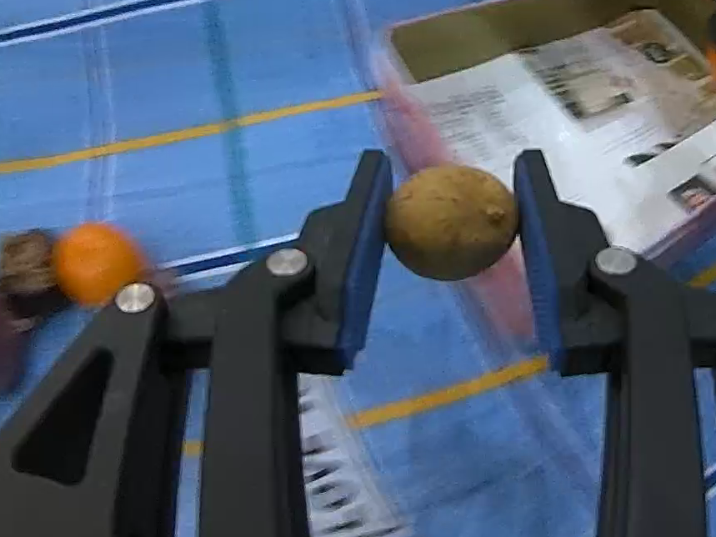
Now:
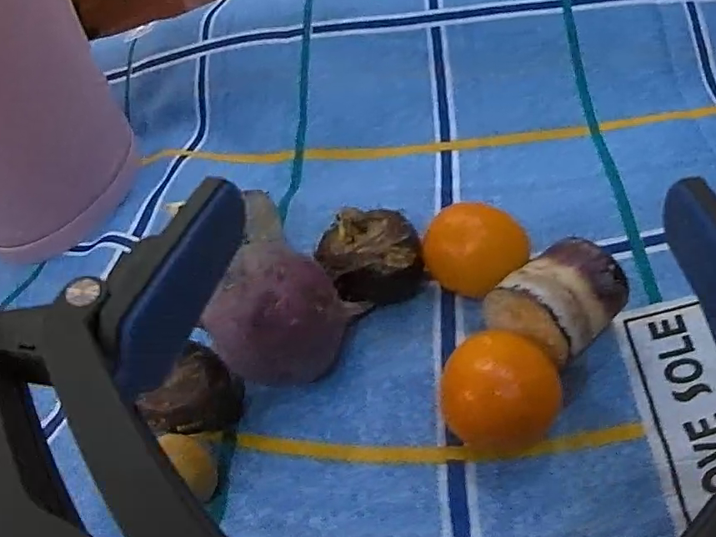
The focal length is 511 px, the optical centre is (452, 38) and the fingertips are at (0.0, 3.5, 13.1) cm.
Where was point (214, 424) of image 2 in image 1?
out of view
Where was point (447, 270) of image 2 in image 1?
[76, 290]
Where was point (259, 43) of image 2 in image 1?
out of view
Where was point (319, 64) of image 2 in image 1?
[4, 74]
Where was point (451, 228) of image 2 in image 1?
[78, 249]
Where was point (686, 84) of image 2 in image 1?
[334, 69]
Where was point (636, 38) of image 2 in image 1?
[285, 22]
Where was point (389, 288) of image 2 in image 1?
[44, 305]
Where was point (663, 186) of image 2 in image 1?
[293, 186]
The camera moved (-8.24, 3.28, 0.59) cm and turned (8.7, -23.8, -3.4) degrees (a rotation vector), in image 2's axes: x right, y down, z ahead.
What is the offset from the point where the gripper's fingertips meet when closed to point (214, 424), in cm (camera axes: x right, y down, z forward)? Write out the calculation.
Match in image 1: out of view, so can't triangulate
Depth ≈ 12.1 cm
Right of the camera ≈ -8.0 cm
Down from the camera ≈ 13.0 cm
Offset = (right, down, depth) - fingertips = (-8.0, 13.0, 12.1) - (0.0, 3.5, 13.1) = (-8.0, 9.5, -1.0) cm
Between the fingers? no
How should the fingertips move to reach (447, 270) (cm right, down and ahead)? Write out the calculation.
Match in image 1: (76, 290)
Lens distortion: too large to triangulate
Depth ≈ 17.2 cm
Right of the camera ≈ -0.2 cm
Down from the camera ≈ 8.4 cm
Offset = (right, down, depth) - fingertips = (-0.2, 8.4, 17.2) - (0.0, 3.5, 13.1) = (-0.2, 4.9, 4.1) cm
Between the fingers? no
